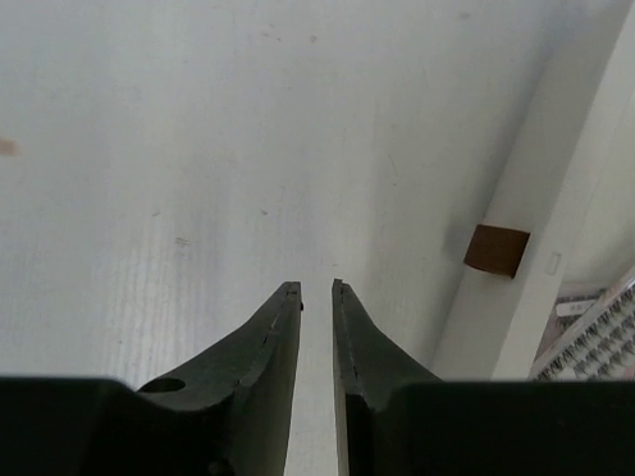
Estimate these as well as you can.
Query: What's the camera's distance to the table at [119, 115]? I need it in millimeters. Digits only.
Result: 260
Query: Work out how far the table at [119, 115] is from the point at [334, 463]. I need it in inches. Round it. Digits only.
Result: 8
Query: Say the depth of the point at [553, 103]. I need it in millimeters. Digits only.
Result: 233
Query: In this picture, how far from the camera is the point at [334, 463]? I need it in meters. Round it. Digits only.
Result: 0.26
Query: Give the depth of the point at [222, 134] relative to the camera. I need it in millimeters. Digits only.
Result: 261
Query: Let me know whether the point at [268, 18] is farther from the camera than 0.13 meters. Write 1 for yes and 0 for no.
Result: 1
